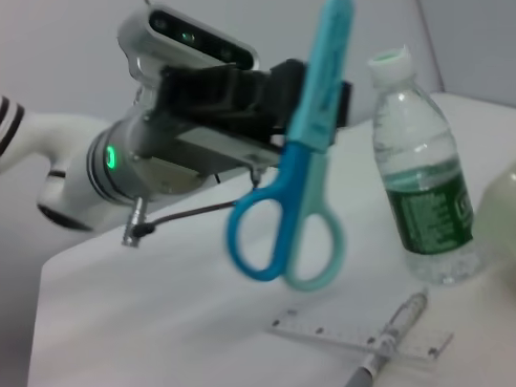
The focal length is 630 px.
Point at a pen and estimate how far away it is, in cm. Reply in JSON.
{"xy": [410, 310], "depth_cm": 45.6}
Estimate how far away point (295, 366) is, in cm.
45.1
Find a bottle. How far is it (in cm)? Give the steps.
Position in the image: (414, 143)
Edges: (386, 53), (455, 283)
Size in pixels = sqrt((455 - 386)**2 + (283 - 53)**2) = 240 px
Actual size ~ 18.1 cm
Distance = focal length * actual size / size in pixels = 630 * 18.1 / 240 = 47.5 cm
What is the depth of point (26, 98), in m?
0.807
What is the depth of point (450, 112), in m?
0.837
